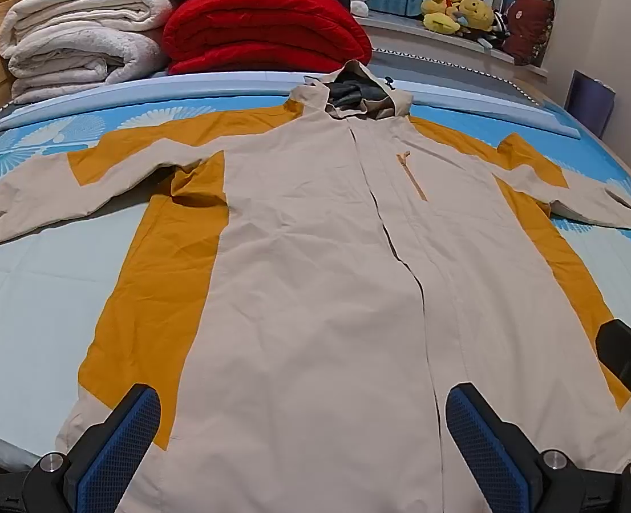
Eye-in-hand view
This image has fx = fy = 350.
Prompt: What's the depth of pixel (550,219) in this frame?
Response: 19.9 inches

Prompt: Give the 3D distance separating pixel (500,266) and pixel (550,219).
Response: 9.2 inches

Prompt: Work out how much farther pixel (601,321) lies from the camera than pixel (368,386) does.
Response: 2.6 inches

